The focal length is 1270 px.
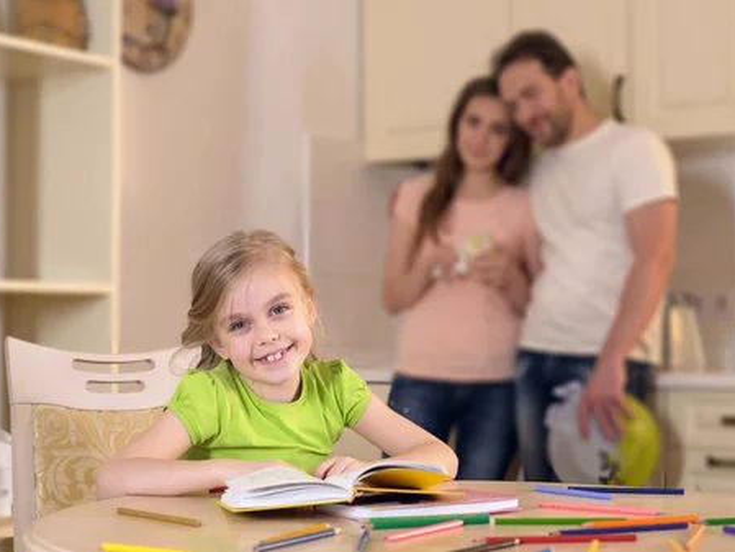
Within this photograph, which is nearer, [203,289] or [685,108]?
[203,289]

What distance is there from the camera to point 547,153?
342cm

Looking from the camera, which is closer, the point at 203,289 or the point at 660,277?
the point at 203,289

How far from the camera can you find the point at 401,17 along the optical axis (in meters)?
4.07

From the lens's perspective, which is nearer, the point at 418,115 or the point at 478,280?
the point at 478,280

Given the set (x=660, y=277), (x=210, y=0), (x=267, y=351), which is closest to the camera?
(x=267, y=351)

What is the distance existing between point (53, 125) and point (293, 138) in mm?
973

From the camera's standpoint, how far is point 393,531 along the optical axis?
51.7 inches

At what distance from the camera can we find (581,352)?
10.5 feet

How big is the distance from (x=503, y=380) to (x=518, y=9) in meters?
1.20

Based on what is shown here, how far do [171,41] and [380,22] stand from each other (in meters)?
0.80

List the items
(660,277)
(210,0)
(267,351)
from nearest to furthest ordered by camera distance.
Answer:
(267,351) < (660,277) < (210,0)

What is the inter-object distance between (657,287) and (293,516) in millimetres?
1844

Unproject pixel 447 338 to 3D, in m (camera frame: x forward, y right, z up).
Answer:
(3.32, 0.21, -0.16)

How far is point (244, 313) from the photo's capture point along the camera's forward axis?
1675mm

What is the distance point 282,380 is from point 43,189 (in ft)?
5.59

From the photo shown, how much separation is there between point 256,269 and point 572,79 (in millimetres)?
1823

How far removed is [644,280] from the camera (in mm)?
3029

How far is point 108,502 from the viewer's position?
4.93 ft

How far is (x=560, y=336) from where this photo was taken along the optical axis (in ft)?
10.6

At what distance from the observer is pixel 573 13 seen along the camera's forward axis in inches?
147

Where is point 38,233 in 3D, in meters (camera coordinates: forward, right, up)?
(3.22, -0.84, 0.11)

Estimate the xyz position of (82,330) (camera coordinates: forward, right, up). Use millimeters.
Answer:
(3083, -693, -131)
